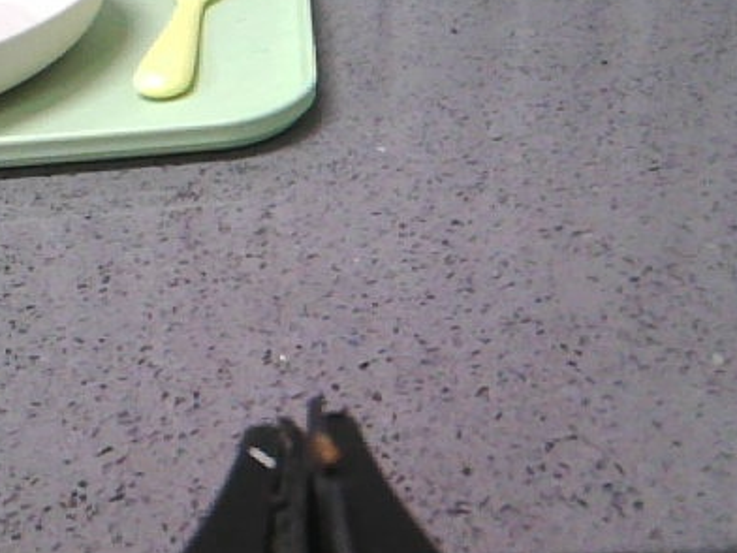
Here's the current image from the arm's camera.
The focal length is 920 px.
Need the camera-distance difference: the spot at pixel (234,61) minus the spot at pixel (373,157). (Unit: centimeters) Number only. 7.0
is the spot at pixel (527,371) more distant from the lens than the spot at pixel (645,552)
Yes or no? yes
distance from camera to the spot at pixel (690,79)? (Unit: centimeters) Number only. 33.5
the depth at the spot at pixel (106,356)? (Unit: centimeters) Number only. 22.5
